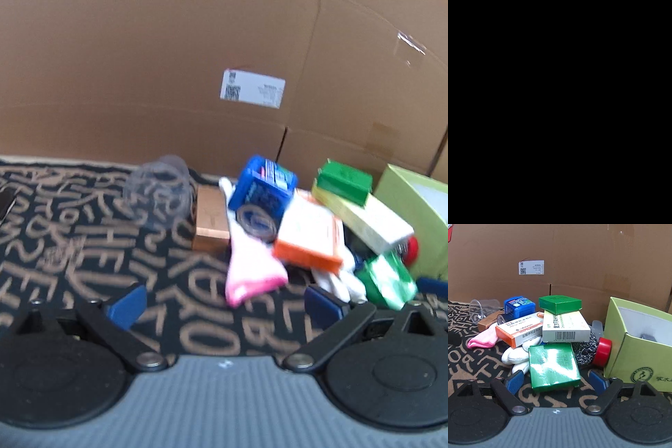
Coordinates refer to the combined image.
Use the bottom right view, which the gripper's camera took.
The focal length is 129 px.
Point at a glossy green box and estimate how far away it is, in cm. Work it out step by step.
Position in the image: (553, 364)
Edge pixels: (529, 370), (576, 363)
Span in the image = sqrt((576 - 529)^2 + (370 - 363)^2) = 48 px
Real span ≈ 5.9 cm
Depth = focal length * real span / span in the image = 129 * 5.9 / 48 = 15.9 cm
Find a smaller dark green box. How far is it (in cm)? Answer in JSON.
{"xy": [560, 304], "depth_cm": 20.8}
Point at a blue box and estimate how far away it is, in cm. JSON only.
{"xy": [519, 306], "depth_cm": 24.7}
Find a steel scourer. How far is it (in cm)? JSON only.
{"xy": [584, 351], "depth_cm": 18.5}
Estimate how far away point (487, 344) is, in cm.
20.9
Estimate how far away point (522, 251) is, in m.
0.29
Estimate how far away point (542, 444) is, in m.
0.04
